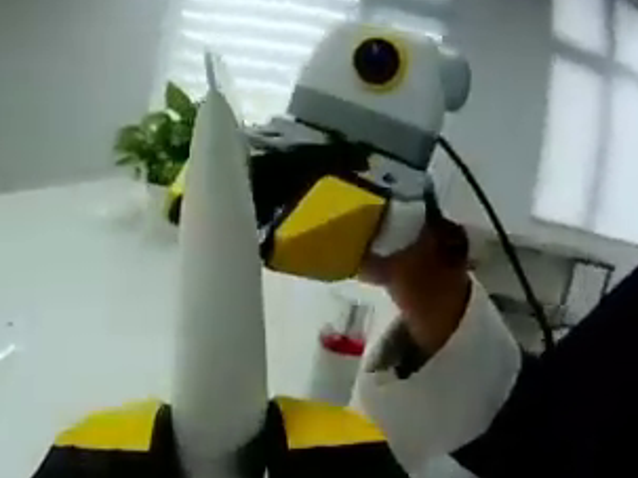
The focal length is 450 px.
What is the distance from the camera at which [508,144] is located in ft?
8.348

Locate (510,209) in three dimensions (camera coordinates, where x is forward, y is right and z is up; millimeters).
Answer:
(2620, 1213, 155)

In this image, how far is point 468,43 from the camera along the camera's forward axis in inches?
95.62

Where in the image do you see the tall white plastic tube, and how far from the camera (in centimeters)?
[215,319], 8.8 centimeters

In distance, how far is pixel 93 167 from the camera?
238.4 centimetres

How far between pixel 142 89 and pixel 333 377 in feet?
7.940

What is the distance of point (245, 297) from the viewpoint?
0.091 m

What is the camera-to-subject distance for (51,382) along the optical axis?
1.226 ft

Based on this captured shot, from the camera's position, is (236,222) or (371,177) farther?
(371,177)

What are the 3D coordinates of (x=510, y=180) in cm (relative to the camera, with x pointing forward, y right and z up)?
(258.5, 120.7, 32.9)

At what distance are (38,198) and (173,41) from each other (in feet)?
5.098

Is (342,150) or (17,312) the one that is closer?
(342,150)

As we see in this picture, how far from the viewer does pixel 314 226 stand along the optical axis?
128mm

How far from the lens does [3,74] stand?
2.216 metres

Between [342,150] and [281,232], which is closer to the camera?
[281,232]

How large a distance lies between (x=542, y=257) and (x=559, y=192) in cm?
43.0

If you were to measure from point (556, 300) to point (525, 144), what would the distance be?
101.8 cm

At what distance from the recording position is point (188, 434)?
0.288 feet
